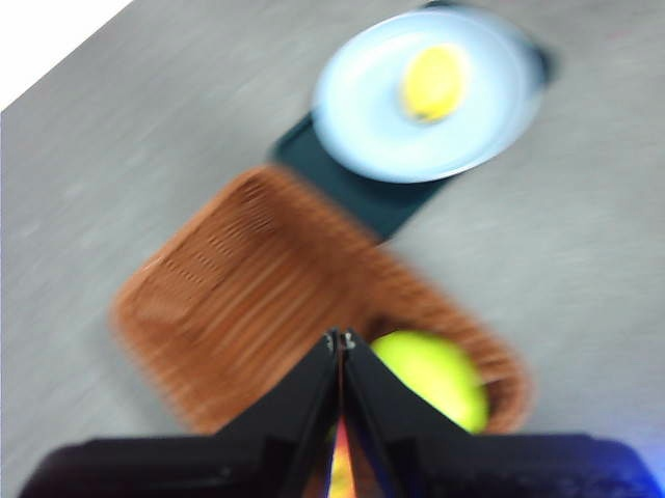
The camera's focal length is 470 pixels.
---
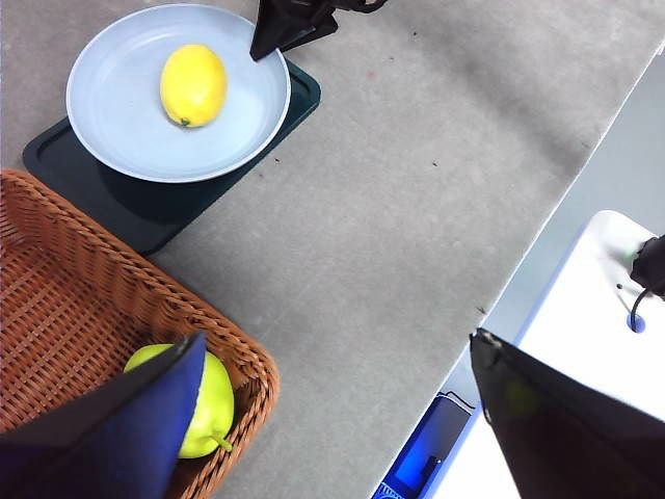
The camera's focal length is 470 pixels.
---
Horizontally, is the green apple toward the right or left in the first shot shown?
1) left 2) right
2

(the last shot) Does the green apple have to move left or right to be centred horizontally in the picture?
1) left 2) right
2

